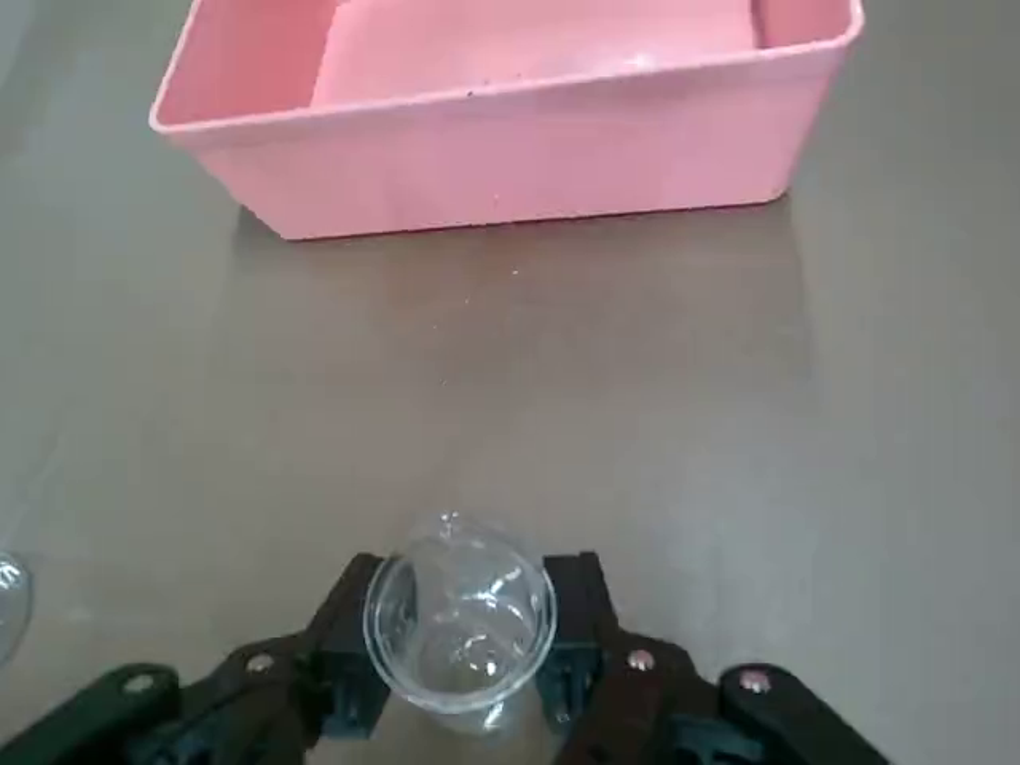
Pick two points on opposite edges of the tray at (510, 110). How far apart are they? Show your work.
True size ≈ 30.9 cm
Edge pixels: (150, 119), (813, 119)
Size in pixels = 813 − 150 = 663 px
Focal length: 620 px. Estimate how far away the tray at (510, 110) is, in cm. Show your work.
Depth = focal length × true size / size in pixels = 620 × 30.9 / 663 = 28.9 cm
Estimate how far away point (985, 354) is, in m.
0.275
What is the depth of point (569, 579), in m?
0.132
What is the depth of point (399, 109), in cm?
27.1
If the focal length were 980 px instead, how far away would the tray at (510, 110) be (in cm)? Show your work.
Depth = focal length × true size / size in pixels = 980 × 30.9 / 663 = 45.7 cm
